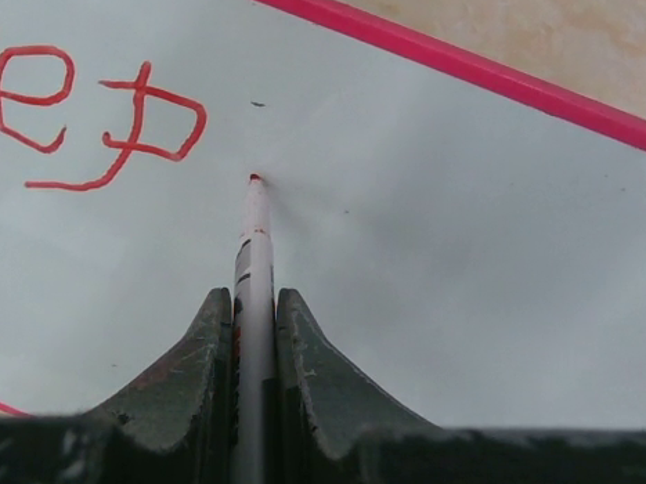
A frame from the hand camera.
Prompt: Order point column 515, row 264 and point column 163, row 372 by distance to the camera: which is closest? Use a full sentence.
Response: Comparing point column 515, row 264 and point column 163, row 372, the smaller distance from the camera belongs to point column 163, row 372.

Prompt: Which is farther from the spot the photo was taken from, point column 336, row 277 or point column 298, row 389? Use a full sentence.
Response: Comparing point column 298, row 389 and point column 336, row 277, the more distant object is point column 336, row 277.

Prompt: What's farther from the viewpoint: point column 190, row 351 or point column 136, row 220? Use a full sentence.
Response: Checking point column 190, row 351 against point column 136, row 220, the farther from the camera turns out to be point column 136, row 220.

